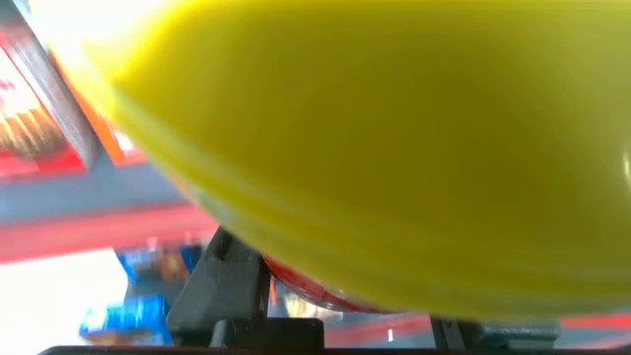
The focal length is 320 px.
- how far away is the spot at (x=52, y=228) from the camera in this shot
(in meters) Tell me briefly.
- The spot at (x=52, y=228) sits 0.283 meters from the camera.
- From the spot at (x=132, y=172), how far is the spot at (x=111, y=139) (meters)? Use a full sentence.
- A straight line from the spot at (x=132, y=172) to the spot at (x=111, y=139) would be 0.037 meters long.
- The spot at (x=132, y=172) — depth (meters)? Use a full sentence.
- Judging by eye, the spot at (x=132, y=172) is 0.331 meters from the camera.
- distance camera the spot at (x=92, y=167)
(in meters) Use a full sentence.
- The spot at (x=92, y=167) appears at a camera distance of 0.335 meters.
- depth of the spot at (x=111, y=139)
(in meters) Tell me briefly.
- The depth of the spot at (x=111, y=139) is 0.317 meters.
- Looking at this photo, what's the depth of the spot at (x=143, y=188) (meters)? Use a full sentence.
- The spot at (x=143, y=188) appears at a camera distance of 0.314 meters.
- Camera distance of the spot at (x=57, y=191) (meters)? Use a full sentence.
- The estimated depth of the spot at (x=57, y=191) from the camera is 0.311 meters.
